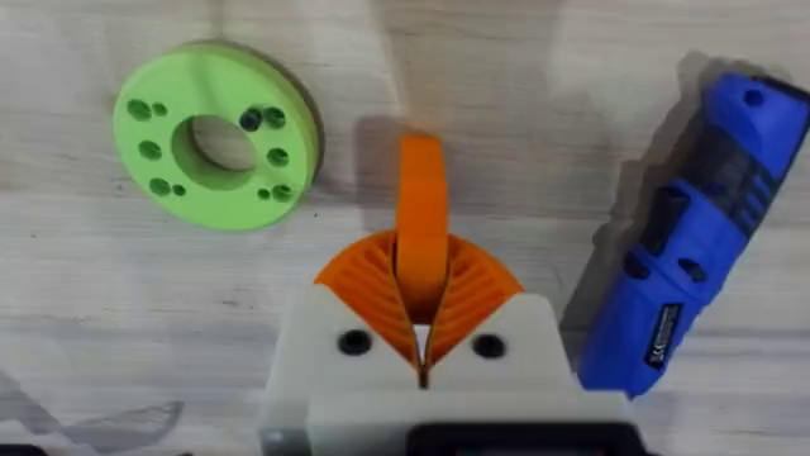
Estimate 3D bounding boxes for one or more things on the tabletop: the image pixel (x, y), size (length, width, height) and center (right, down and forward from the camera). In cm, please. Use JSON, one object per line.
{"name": "green plastic ring", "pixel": [155, 109], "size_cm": [8.6, 8.5, 2.6], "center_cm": [-8.4, -4.0, 21.5]}

